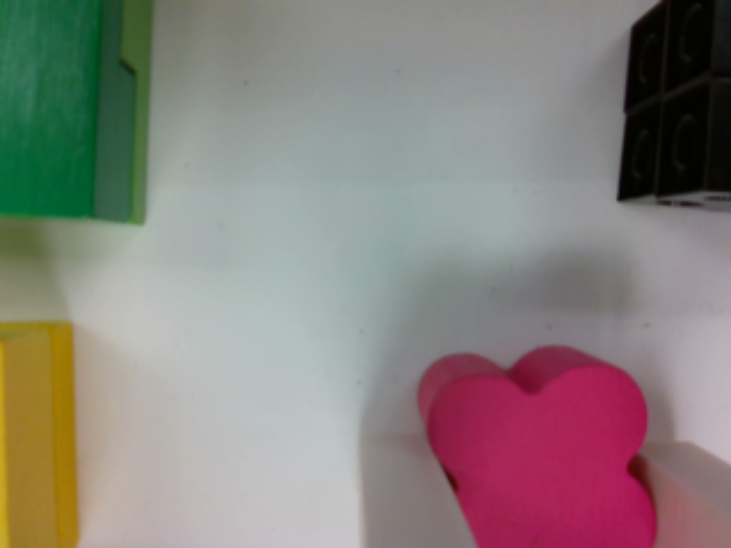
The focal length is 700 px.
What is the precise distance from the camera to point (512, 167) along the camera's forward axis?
153 millimetres

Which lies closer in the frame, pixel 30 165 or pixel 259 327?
pixel 30 165

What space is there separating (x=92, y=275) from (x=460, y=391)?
83mm

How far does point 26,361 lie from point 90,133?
0.147 ft

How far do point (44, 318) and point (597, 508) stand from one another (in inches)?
4.65

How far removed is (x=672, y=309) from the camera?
0.506 ft

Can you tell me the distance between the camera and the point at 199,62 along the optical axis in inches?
5.94

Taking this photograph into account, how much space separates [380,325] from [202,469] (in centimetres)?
5.0

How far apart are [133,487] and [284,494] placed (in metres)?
0.033

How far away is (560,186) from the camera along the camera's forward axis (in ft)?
0.502

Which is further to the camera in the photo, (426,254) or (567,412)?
(426,254)

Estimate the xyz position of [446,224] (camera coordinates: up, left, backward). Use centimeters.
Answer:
(1.0, -1.7, -15.3)

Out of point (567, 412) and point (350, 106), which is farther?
point (350, 106)

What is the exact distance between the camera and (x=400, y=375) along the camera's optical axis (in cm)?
15.4

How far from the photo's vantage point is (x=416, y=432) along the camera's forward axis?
6.06 inches

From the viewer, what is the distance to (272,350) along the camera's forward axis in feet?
0.503

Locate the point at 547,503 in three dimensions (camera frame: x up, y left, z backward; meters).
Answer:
(-0.041, -0.032, -0.126)

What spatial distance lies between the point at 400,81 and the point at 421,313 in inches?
2.00

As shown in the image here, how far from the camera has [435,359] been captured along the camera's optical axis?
0.505ft

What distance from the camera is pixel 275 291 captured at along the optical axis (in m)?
0.153

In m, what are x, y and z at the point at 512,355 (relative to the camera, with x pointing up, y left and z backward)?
(-0.018, -0.032, -0.154)
